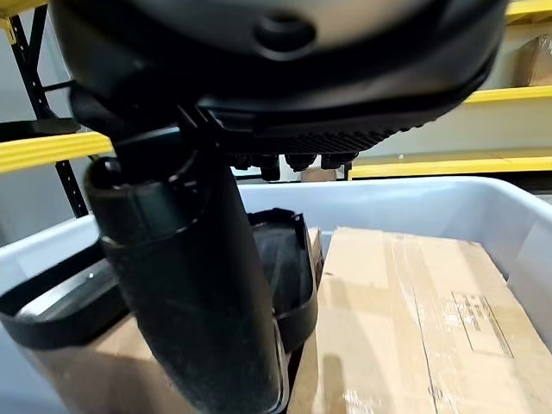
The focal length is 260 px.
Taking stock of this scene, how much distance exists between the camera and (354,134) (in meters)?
0.069

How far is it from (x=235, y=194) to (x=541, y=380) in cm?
21.5

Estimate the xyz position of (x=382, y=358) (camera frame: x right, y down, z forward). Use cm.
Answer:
(7.4, 9.8, 17.8)

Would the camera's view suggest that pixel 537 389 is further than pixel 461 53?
Yes

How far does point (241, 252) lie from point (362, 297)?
7.57 inches

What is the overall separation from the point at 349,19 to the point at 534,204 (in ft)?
0.970

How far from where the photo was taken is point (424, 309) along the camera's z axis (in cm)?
20.9

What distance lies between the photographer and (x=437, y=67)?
4.9 centimetres

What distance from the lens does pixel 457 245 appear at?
0.912 feet

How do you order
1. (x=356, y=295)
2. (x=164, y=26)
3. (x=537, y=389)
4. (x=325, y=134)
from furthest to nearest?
1. (x=356, y=295)
2. (x=537, y=389)
3. (x=325, y=134)
4. (x=164, y=26)

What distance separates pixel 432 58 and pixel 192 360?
8.6 centimetres

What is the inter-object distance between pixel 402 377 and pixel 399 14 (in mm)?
193

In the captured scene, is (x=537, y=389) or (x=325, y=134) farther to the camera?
(x=537, y=389)

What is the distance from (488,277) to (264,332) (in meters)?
0.250

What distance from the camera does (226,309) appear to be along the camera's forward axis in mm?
64

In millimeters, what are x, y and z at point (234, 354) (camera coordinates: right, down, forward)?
(-11, 38, 70)

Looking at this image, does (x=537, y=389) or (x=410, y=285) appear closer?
(x=537, y=389)

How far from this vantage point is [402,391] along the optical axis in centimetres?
15.8

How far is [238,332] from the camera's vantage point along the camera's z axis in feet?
0.223

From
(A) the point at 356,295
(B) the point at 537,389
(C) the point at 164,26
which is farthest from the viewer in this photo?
(A) the point at 356,295

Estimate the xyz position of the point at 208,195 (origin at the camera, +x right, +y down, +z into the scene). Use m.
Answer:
(-0.015, -0.004, 0.057)

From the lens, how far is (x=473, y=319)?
0.194 m

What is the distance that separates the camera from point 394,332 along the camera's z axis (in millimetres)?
193
